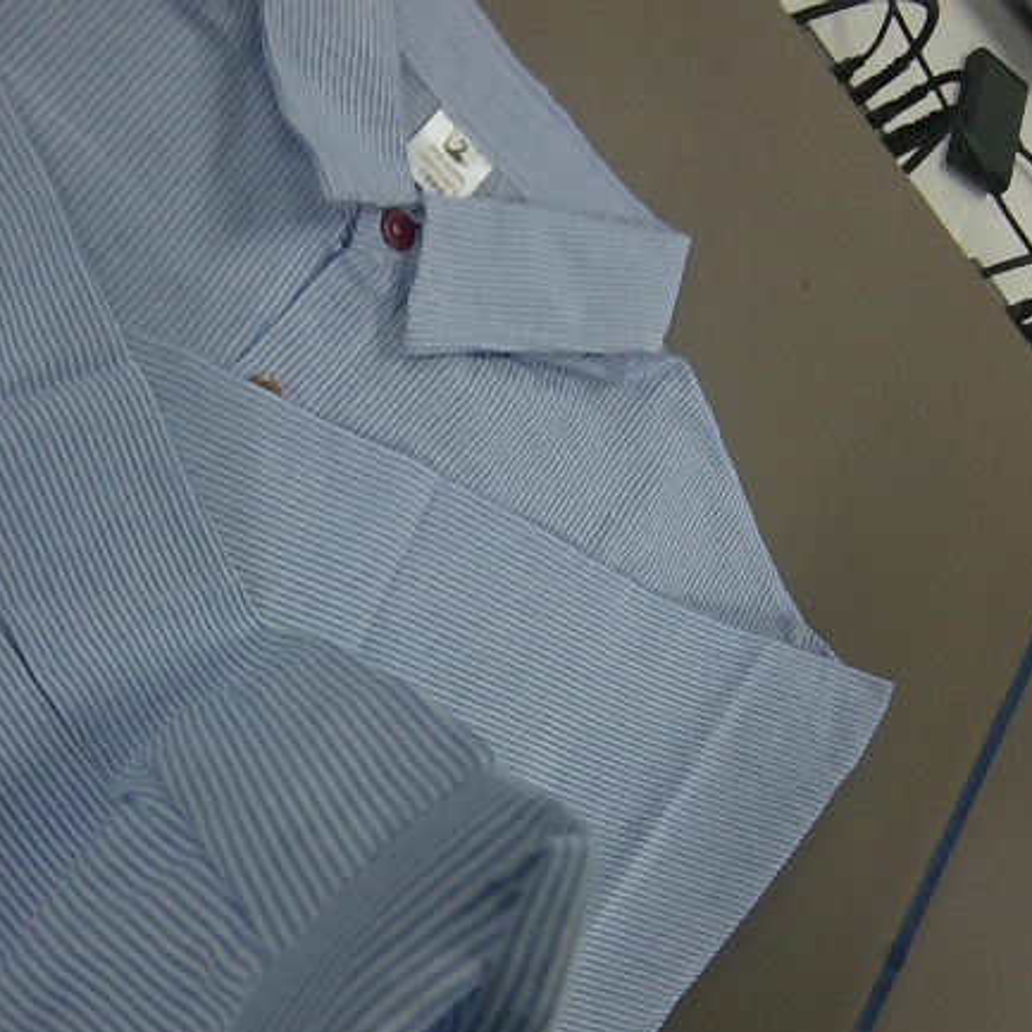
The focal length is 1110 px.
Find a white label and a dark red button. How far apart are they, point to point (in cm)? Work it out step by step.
White label: pixel (446, 160), depth ≈ 35.6 cm
Dark red button: pixel (399, 227), depth ≈ 34.5 cm
Gap in the image plane ≈ 2.9 cm
Depth gap = 35.6 − 34.5 = 1.1 cm
Total distance = √(gap in the image plane² + depth gap²) = √(2.9² + 1.1²) = 3.1 cm
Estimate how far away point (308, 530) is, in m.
0.33
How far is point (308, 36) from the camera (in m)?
0.33
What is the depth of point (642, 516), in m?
0.39
